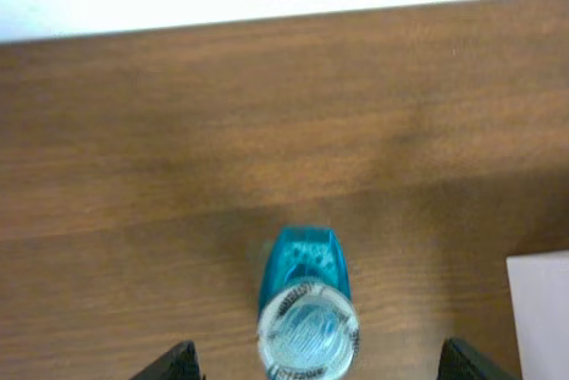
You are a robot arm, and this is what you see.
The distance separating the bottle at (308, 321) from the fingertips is 3.8 cm.
